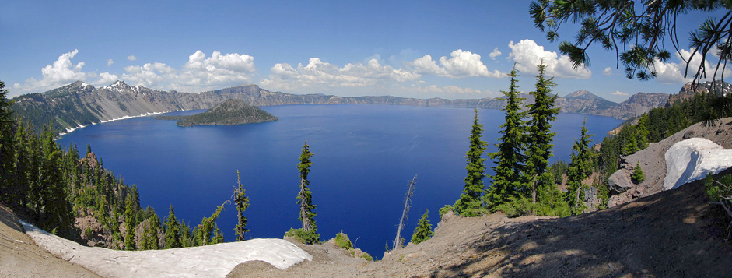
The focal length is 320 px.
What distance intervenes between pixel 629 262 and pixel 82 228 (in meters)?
86.8

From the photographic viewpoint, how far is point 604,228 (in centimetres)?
833

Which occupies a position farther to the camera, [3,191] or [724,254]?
[3,191]

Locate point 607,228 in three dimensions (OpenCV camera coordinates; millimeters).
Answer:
(6178, 2291, 8271)

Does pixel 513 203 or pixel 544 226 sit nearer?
pixel 544 226

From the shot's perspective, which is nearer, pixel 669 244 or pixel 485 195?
pixel 669 244

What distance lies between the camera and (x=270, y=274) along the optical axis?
12.6 metres

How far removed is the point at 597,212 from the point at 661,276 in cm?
498

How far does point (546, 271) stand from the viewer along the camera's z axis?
7.10m

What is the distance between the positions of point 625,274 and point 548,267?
1453 mm

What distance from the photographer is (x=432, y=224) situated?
59530mm

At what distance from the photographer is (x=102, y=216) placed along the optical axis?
7062 cm

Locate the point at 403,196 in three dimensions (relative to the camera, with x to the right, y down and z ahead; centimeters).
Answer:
(866, 1334, 7491)

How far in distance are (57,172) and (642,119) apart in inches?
4075

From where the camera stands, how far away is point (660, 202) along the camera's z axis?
833 centimetres

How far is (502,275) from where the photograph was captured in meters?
7.45

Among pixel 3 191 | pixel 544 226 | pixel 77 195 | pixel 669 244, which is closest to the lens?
pixel 669 244

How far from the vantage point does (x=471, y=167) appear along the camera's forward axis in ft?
82.5

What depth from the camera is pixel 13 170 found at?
29.8 meters

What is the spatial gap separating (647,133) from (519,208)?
7496 cm

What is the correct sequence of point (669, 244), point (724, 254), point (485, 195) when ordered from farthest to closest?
1. point (485, 195)
2. point (669, 244)
3. point (724, 254)

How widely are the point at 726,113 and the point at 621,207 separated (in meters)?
3.51

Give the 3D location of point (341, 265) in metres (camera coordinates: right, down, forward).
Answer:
(-1.06, 5.59, 14.24)
